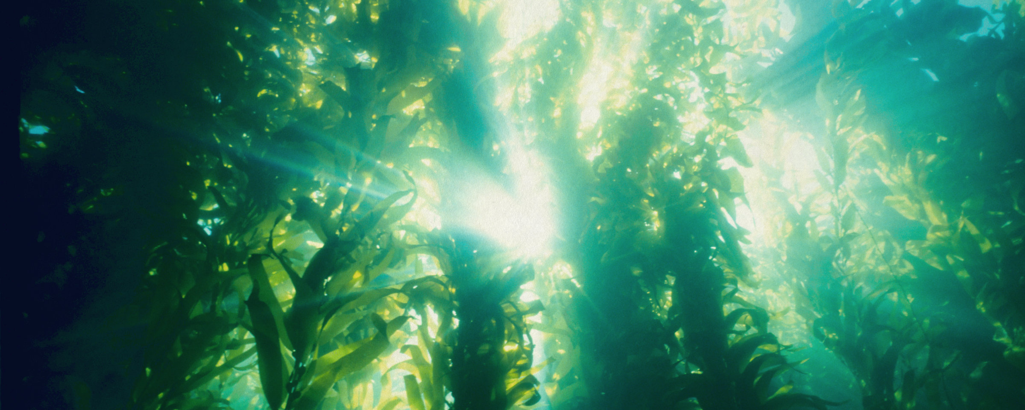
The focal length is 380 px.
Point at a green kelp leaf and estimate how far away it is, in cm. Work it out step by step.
Pixel: (267, 295)
Edges: (251, 256), (290, 349)
Apparent span = √((290 − 251)² + (349 − 256)²) = 101 px
Actual span ≈ 30.0 cm
Distance from the camera = focal length × actual span ÷ apparent span = 380 × 30.0 ÷ 101 = 112.9 cm
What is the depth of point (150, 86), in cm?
153.7
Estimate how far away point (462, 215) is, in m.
1.366
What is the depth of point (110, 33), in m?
1.543
